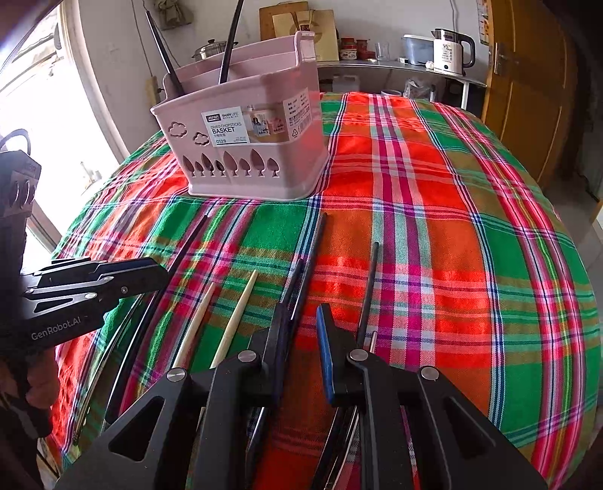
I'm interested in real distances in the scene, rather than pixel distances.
<question>Straight-line distance, the point at (224, 109) to the point at (271, 80)? Use a full sentence.</question>
<answer>The estimated distance from the point at (271, 80) to the point at (224, 109) is 4.6 cm.</answer>
<question>What is the depth value of the point at (224, 276)? Use a full sentence.</question>
<answer>The camera is separated from the point at (224, 276) by 15.8 cm.</answer>
<question>How do the point at (345, 109) and the point at (113, 316) compare, which is closer to the camera? Use a full sentence.</question>
<answer>Comparing how far the point at (345, 109) and the point at (113, 316) are from the camera, the nearer is the point at (113, 316).</answer>
<question>Tell me the distance from the camera to the point at (271, 80). Use a full sentence.</question>
<answer>The distance from the camera to the point at (271, 80) is 11.9 cm.</answer>
<question>What depth would a depth sensor at the camera report for the basket at (245, 150)? Use a full sentence.</question>
<answer>In camera coordinates, the basket at (245, 150) has a depth of 17.4 cm.</answer>
<question>Depth ordering question: the dark chopstick at (312, 258) in front of the point at (342, 386) relative to the camera?</question>
<answer>no</answer>
<question>From where this photo was taken, how far away is the point at (335, 360)? Use a full sentence.</question>
<answer>In camera coordinates, the point at (335, 360) has a depth of 7.6 cm.</answer>
